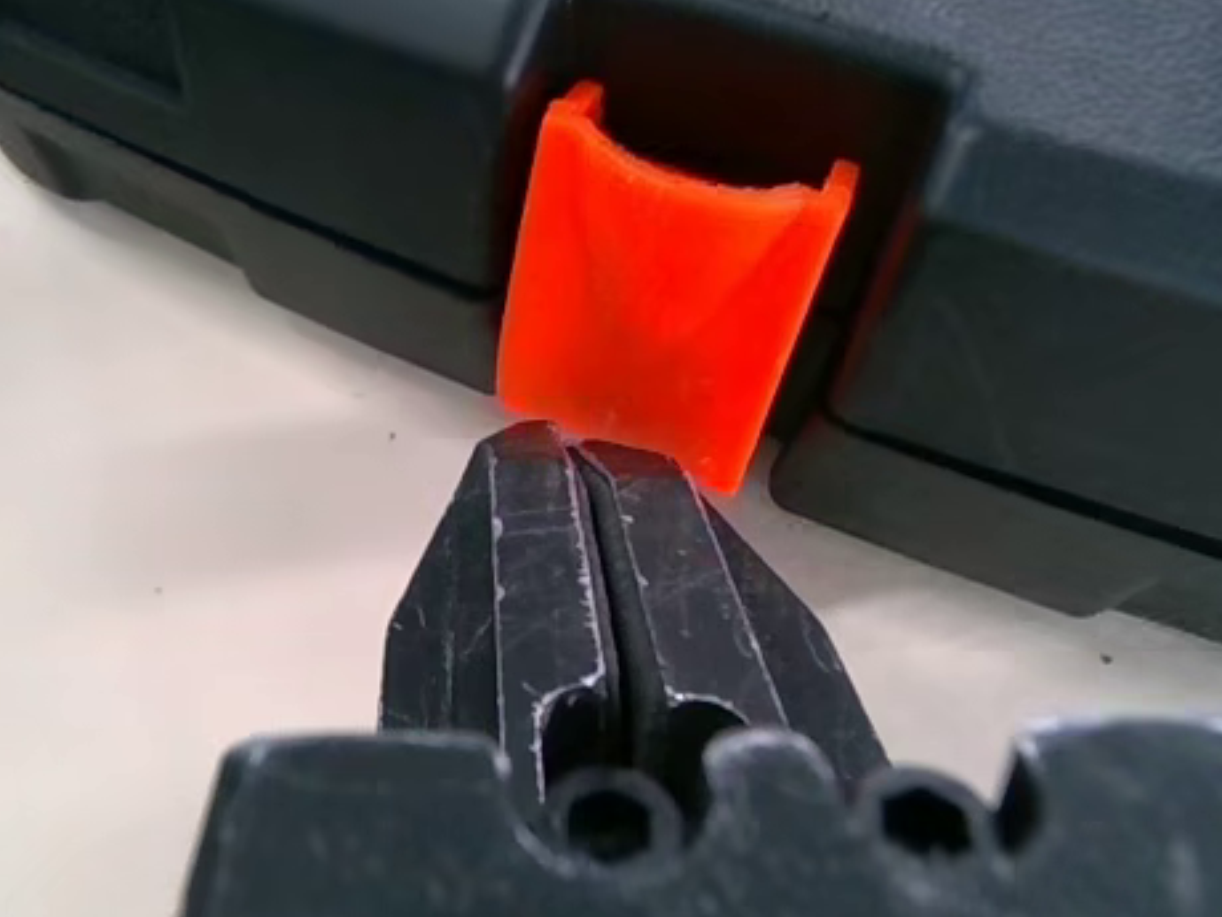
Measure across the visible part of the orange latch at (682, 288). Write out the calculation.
Physical size ≈ 2.7 cm
Edge pixels: (518, 226), (801, 334)
Size in the image = √((801 - 518)² + (334 - 226)²) = 303 px
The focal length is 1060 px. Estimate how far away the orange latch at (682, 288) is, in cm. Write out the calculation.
Depth = focal length × physical size / size in the image = 1060 × 2.7 / 303 = 9.4 cm
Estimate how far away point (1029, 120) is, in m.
0.08
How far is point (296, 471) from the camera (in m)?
0.14
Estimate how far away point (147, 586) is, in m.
0.13
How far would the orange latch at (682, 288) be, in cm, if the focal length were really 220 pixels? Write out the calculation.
Depth = focal length × physical size / size in the image = 220 × 2.7 / 303 = 2.0 cm
